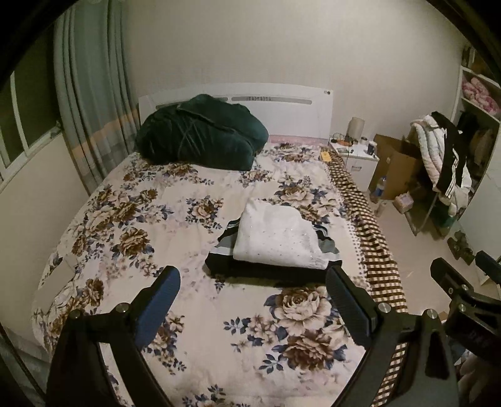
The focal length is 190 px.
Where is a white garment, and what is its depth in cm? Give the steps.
Location: (274, 235)
Edge pixels: (239, 227), (318, 245)
Size in the image = sqrt((318 - 239)^2 + (245 - 227)^2) = 81 px
Physical size ≈ 23.9 cm
Distance from the camera = focal length * physical size / size in the image = 190 * 23.9 / 81 = 56.1 cm
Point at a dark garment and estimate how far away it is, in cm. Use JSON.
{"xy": [221, 263], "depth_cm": 56.8}
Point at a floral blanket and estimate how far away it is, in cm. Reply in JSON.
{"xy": [232, 342], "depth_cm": 45.4}
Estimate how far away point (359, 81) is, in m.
1.201
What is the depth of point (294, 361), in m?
0.409
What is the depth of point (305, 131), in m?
1.504
